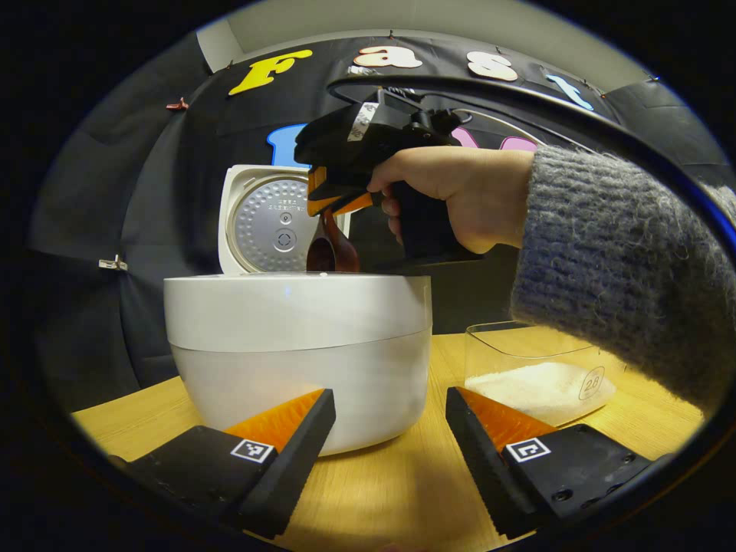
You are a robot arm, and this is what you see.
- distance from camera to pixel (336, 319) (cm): 14.0
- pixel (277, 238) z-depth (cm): 39.1
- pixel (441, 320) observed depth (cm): 64.3
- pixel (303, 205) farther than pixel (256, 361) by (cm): 26.9
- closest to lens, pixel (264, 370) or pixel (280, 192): pixel (264, 370)
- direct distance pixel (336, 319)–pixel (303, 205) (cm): 31.4
